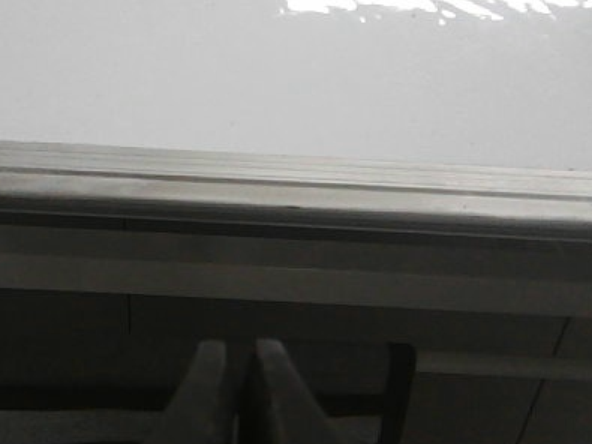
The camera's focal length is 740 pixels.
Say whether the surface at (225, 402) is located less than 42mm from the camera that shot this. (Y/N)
N
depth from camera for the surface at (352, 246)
Looking through the camera, the surface at (352, 246) is about 254mm away.
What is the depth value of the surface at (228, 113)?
From the lens, the surface at (228, 113) is about 247mm away.
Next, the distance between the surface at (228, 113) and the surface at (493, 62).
Going straight from the surface at (228, 113) to the surface at (493, 62) covers 92mm.
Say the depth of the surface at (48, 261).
From where the picture was taken, the surface at (48, 261) is about 260mm away.
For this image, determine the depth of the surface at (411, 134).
The scene depth at the surface at (411, 134) is 251mm.
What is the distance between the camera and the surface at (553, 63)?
In this image, the depth of the surface at (553, 63) is roughly 257mm.
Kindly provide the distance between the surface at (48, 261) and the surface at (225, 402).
Measured in 3D, the distance from the surface at (48, 261) to the surface at (225, 402) is 182mm.
